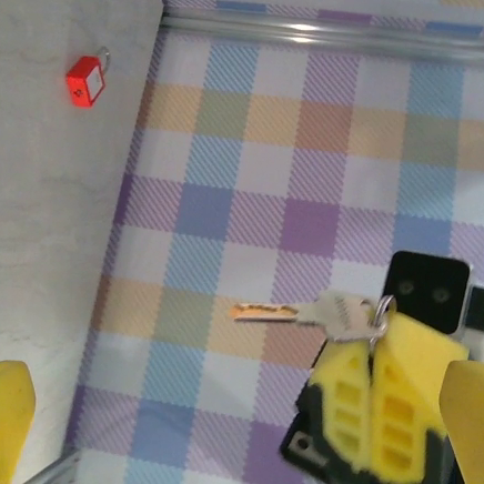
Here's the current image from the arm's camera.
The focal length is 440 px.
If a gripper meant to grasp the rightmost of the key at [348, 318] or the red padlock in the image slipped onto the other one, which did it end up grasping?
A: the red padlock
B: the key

A

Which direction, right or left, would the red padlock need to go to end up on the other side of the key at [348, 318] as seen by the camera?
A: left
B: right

B

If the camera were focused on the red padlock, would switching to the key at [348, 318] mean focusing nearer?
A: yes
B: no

A

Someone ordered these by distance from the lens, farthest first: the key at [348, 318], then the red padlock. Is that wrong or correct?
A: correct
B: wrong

B

